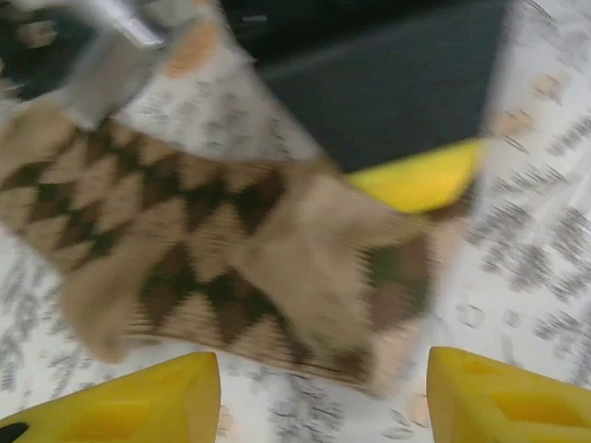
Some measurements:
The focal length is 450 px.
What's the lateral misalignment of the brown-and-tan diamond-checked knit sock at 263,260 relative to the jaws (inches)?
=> 0.8 in left.
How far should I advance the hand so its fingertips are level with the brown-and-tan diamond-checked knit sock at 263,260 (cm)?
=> 6.6 cm.
